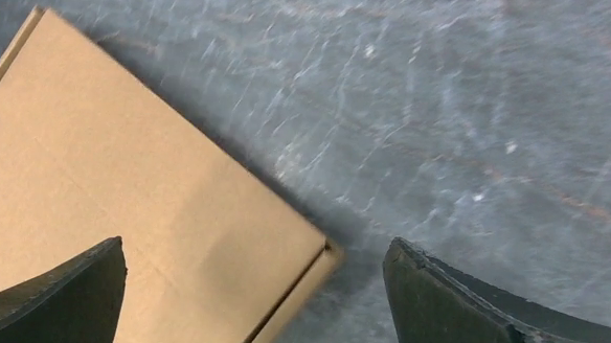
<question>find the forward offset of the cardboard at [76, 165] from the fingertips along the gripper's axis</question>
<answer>0.064 meters more.</answer>
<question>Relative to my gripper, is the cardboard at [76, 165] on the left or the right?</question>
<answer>That's left.</answer>
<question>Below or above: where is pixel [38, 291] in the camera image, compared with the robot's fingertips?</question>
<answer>Pixel [38, 291] appears below the robot's fingertips in the camera image.</answer>
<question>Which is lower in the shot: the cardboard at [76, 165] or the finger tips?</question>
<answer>The finger tips are lower in the shot.</answer>
